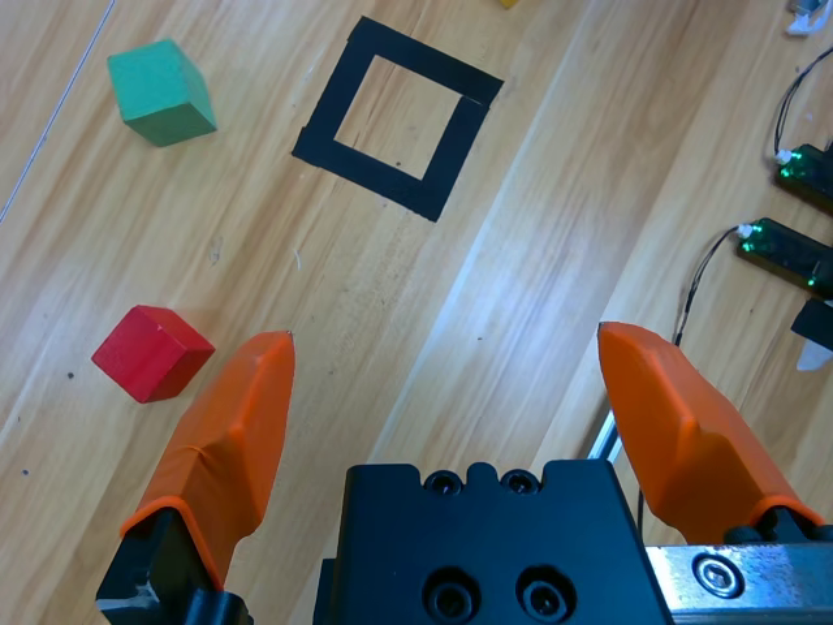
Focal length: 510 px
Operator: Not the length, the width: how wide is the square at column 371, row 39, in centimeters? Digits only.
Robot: 10.0
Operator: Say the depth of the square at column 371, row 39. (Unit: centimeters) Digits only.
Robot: 32.9
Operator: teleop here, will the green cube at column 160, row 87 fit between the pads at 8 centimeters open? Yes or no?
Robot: Yes.
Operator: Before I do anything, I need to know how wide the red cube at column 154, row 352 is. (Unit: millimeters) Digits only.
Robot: 53
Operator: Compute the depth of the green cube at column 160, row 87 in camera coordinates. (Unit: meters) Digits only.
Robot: 0.289
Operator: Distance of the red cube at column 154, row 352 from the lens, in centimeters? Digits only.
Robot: 28.1
